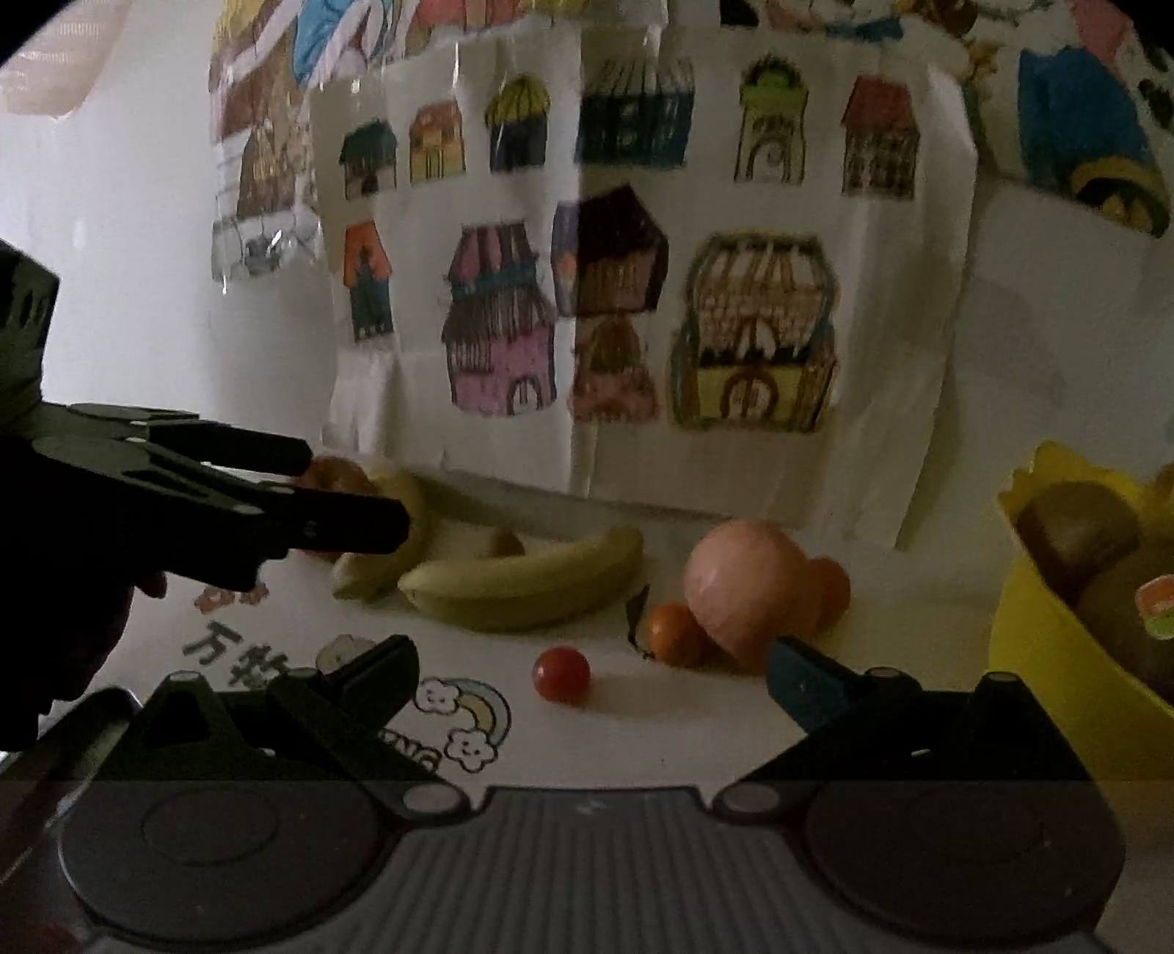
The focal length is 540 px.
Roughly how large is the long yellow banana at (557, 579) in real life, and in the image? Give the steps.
True span ≈ 12.1 cm
Endpoints: (416, 606), (639, 565)
Span in pixels = √((639 - 416)² + (606 - 565)²) = 227 px
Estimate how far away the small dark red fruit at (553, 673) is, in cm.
22.9
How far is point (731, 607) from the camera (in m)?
0.217
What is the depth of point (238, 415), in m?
0.422
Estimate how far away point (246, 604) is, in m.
0.282
